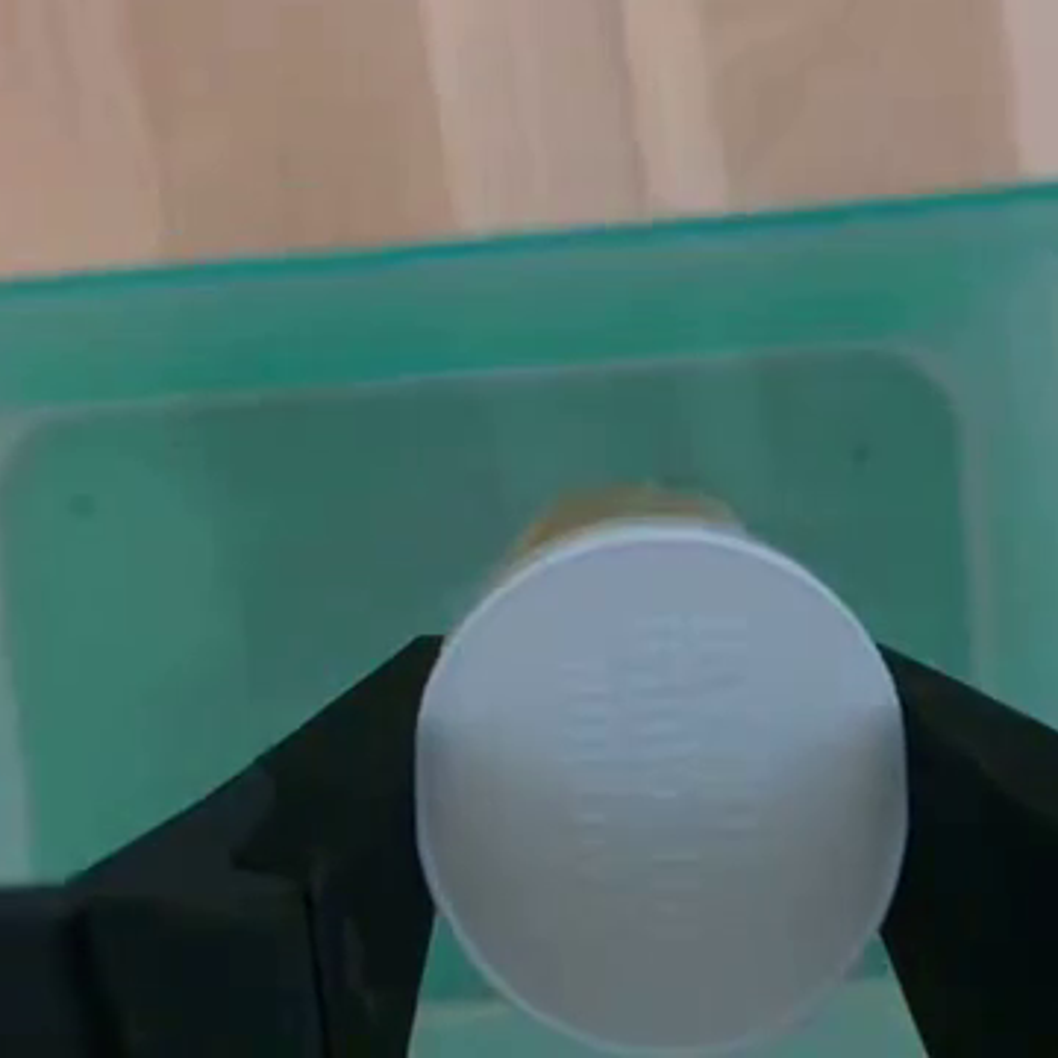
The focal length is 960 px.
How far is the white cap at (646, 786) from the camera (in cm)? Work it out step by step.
Real size: about 4.3 cm
Opposite edges: (418, 786), (903, 786)
Size in the image = 903 - 418 = 485 px
Depth = focal length * real size / size in the image = 960 * 4.3 / 485 = 8.5 cm
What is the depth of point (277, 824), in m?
0.065
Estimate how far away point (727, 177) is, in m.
0.156
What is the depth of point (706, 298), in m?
0.156
